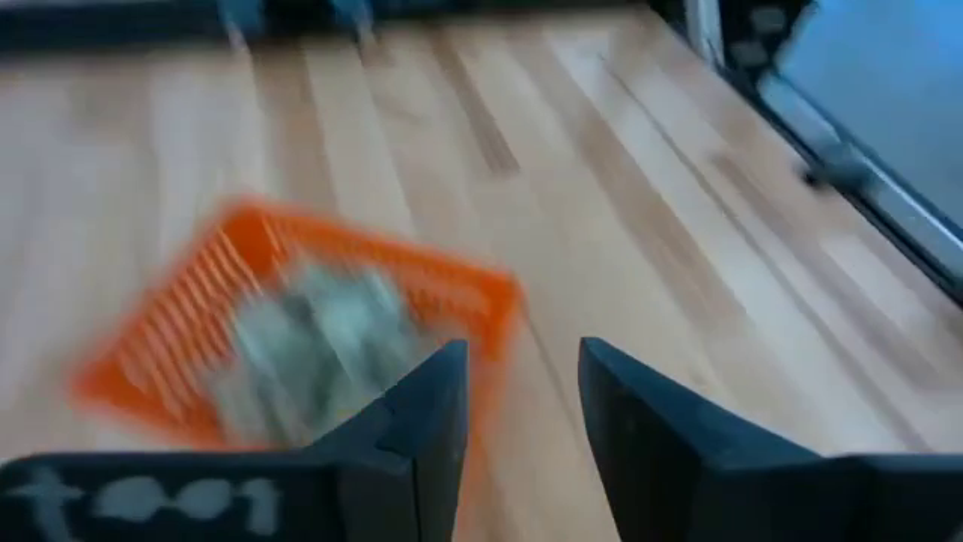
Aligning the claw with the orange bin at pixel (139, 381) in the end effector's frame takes 158 millimeters left and 57 millimeters down.
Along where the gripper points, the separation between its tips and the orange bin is 80 millimeters.
